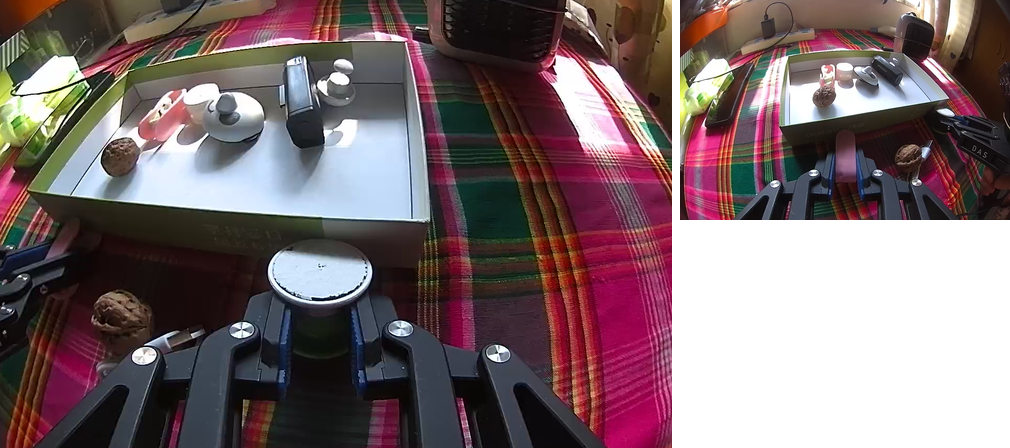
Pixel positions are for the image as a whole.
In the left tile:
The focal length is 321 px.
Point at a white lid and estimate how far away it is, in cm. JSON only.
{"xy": [320, 275], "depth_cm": 10.1}
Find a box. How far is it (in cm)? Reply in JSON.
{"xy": [236, 225], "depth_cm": 12.3}
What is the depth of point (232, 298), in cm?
13.4
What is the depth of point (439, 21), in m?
0.218
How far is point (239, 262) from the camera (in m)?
0.146
